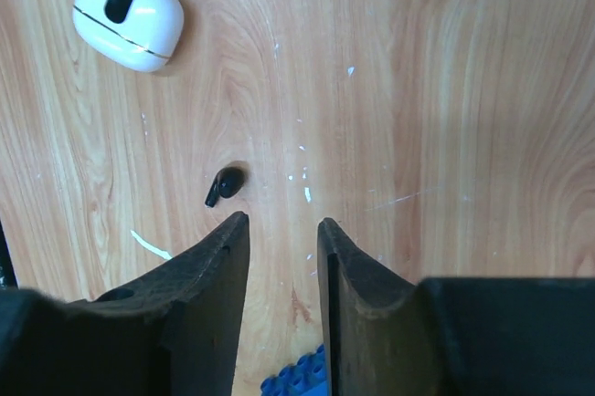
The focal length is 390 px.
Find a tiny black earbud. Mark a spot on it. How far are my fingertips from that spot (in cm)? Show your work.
Where the fingertips would meet: at (282, 222), depth ≈ 14.9 cm
Tiny black earbud: at (229, 177), depth ≈ 21.9 cm
Ahead = object depth − fingertip depth = 21.9 − 14.9 = 7.0 cm
Right of the fingertips ≈ -3.2 cm
Down from the fingertips ≈ -1.7 cm
Distance = √(ahead² + right² + down²) = √(7.0² + (-3.2)² + (-1.7)²) = 7.9 cm
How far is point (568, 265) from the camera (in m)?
0.205
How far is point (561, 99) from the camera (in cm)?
18.5
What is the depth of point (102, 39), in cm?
19.3
